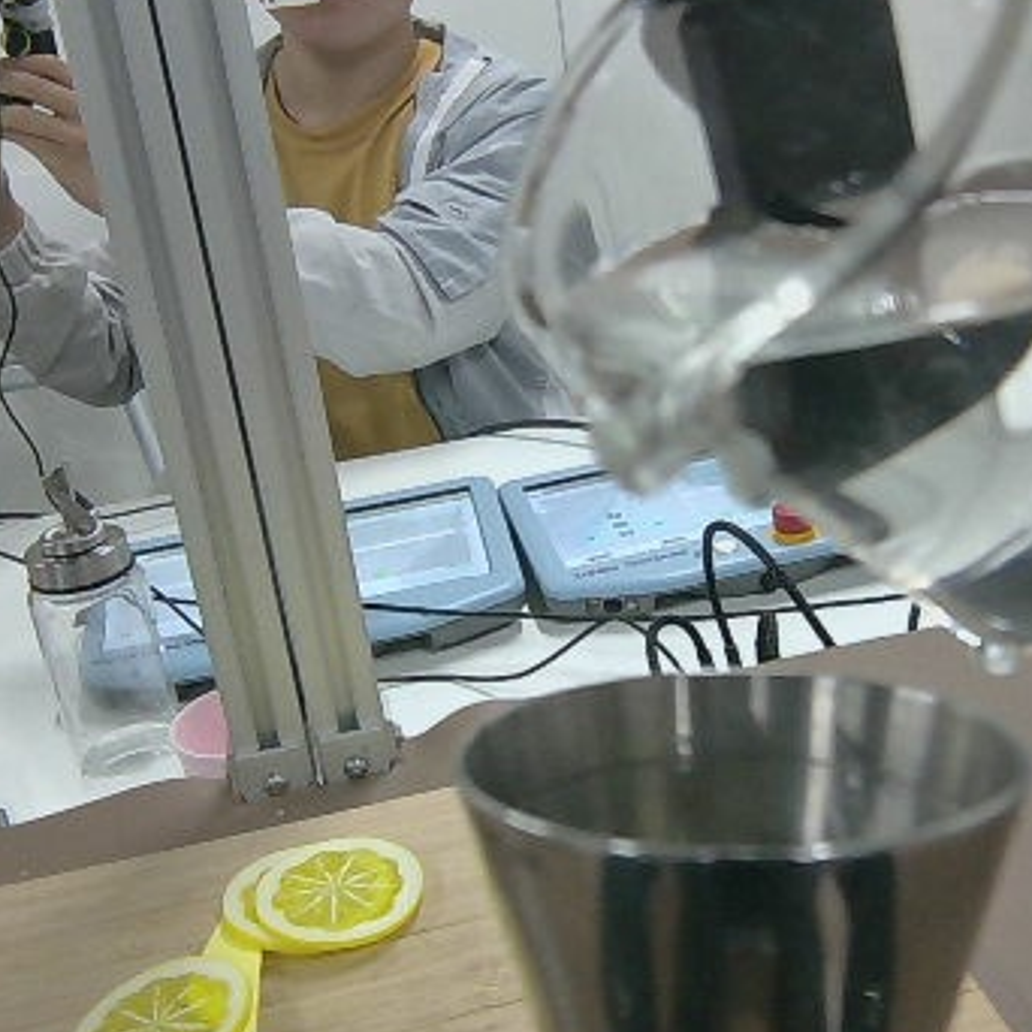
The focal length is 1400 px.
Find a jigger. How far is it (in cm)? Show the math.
Location: (740, 942)
Endpoints: (511, 942), (976, 942)
Apparent size = 976 − 511 = 465 px
Physical size ≈ 4.8 cm
Distance from the camera = focal length × physical size ÷ apparent size = 1400 × 4.8 ÷ 465 = 14.5 cm
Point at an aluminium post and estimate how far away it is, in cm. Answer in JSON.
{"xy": [194, 276], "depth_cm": 50.4}
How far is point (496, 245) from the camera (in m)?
1.28
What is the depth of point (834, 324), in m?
0.13
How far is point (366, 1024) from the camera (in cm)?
43.5
